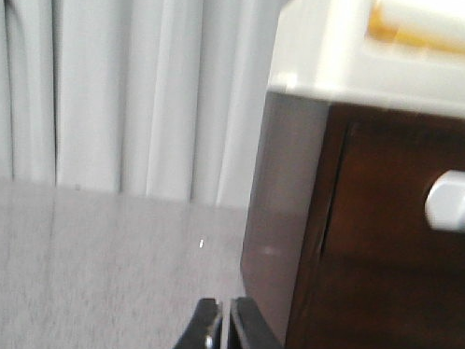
Measure the sideways offset of the drawer located at (414, 267) from the jaws. I need it in metres. Roughly is fine. Return JSON. Count left as positive. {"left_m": -0.12}
How much more must the gripper move forward for its fingers to be level with the drawer located at (414, 267)? I need it in metres. Roughly is fine. Return JSON. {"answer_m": 0.16}
